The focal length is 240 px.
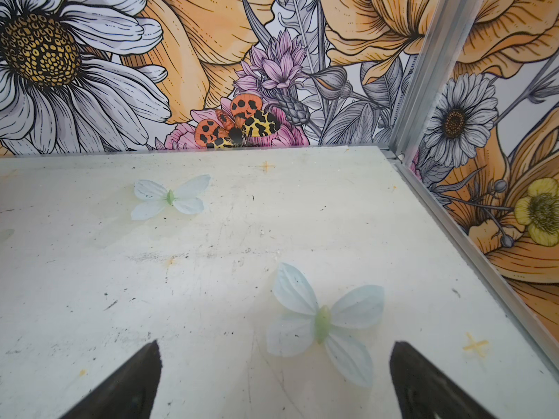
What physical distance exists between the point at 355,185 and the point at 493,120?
0.596ft

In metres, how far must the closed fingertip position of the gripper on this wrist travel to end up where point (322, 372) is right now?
0.106

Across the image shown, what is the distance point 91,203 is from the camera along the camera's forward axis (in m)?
0.300

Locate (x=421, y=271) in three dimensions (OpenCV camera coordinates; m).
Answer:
(0.145, 0.060, 0.239)

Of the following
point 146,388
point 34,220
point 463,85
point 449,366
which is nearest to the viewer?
point 146,388

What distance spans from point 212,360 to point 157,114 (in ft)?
1.224

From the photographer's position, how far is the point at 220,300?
8.28 inches

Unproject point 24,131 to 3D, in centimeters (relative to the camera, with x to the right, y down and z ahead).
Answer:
(-42.4, -12.2, 39.0)

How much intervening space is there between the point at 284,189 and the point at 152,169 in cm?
20.6

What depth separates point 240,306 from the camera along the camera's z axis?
8.13 inches

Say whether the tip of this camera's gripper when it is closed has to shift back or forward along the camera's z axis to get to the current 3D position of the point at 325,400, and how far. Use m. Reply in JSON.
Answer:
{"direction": "forward", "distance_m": 0.068}

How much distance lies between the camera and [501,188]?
0.298 metres

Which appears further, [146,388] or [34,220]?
[34,220]

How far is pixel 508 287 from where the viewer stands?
281 millimetres

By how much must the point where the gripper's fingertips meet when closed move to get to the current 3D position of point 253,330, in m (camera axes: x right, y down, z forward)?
(-0.019, 0.040, 0.101)

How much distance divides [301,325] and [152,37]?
0.396 m

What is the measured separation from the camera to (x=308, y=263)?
0.242 meters

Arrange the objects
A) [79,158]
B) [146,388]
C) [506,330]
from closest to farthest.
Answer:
[146,388]
[506,330]
[79,158]

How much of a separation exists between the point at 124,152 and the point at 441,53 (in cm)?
54.4

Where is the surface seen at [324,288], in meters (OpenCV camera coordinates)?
(0.043, 0.072, 0.221)

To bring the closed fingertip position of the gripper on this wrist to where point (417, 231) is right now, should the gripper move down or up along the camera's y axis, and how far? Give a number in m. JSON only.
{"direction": "up", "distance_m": 0.030}

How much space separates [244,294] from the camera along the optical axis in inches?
8.46

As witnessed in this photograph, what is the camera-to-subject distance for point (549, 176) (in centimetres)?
25.1

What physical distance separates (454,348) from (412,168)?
342mm

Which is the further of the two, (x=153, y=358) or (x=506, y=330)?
(x=506, y=330)

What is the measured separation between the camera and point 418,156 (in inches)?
17.47

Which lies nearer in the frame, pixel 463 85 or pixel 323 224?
pixel 323 224
